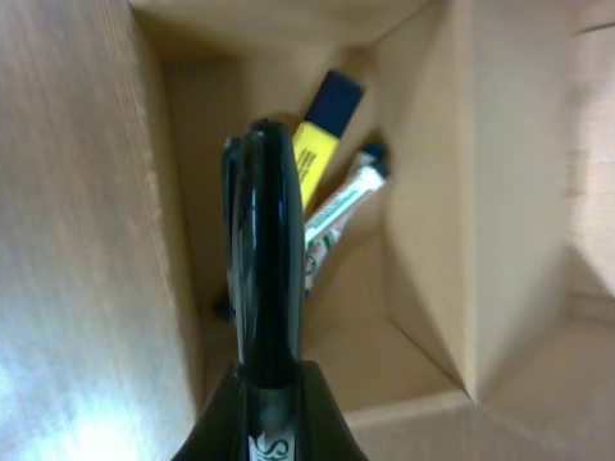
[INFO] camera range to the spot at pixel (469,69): 18 cm
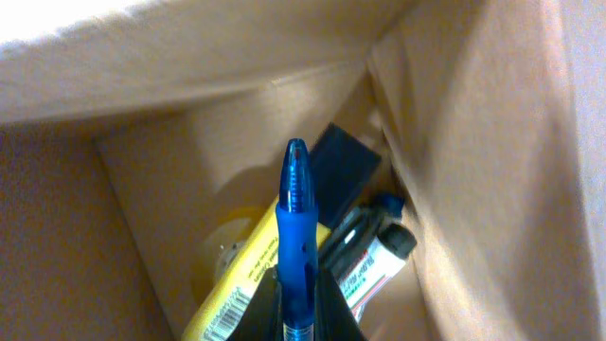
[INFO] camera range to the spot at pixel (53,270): 10 cm
